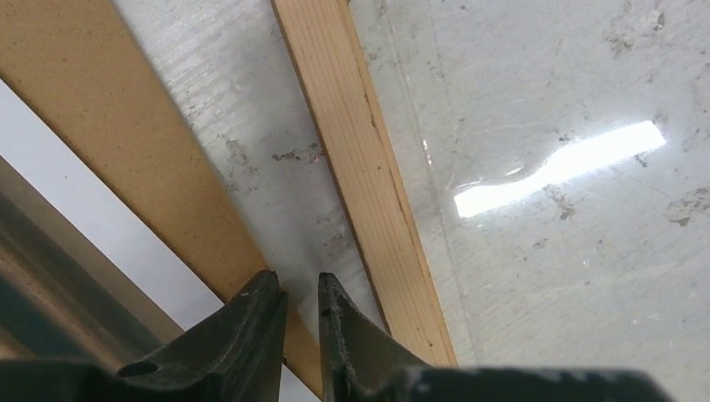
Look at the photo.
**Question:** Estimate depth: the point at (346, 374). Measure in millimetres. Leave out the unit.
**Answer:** 69

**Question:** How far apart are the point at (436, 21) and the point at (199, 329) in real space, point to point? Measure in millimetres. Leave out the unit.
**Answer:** 110

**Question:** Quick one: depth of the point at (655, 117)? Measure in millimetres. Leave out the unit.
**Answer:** 163

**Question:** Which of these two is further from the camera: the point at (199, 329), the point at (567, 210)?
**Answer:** point at (567, 210)

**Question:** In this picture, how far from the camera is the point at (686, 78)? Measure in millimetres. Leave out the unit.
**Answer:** 161

